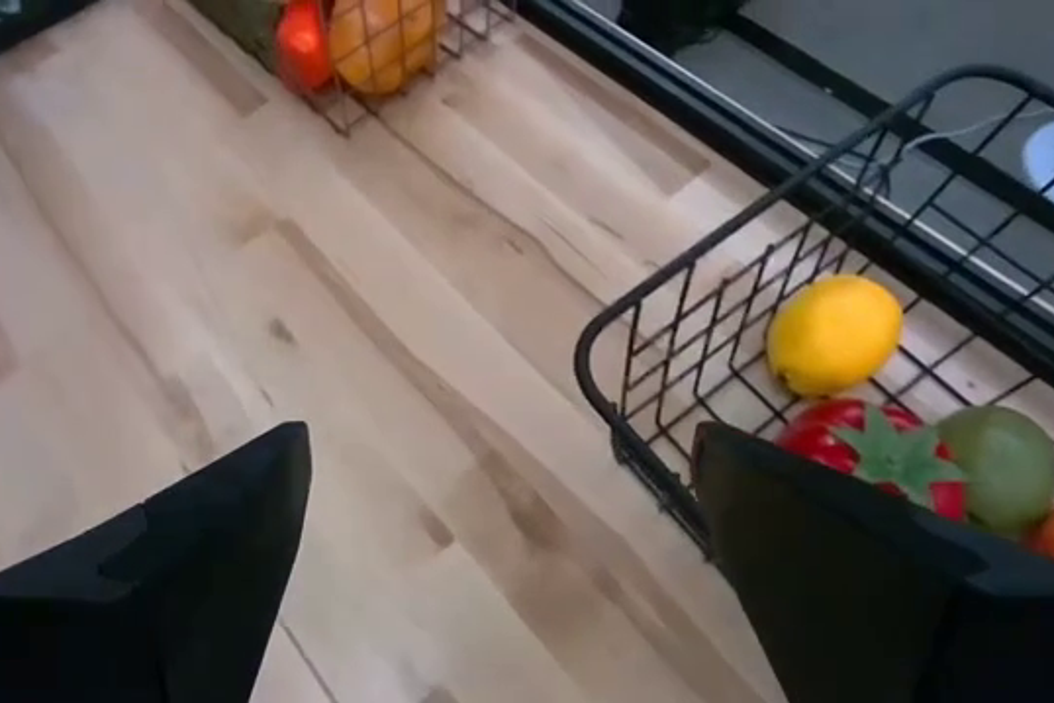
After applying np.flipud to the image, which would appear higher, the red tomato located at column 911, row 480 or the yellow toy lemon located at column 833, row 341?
The red tomato
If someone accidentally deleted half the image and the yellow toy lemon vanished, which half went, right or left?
Right
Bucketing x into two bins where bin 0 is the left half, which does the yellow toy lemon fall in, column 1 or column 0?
Column 1
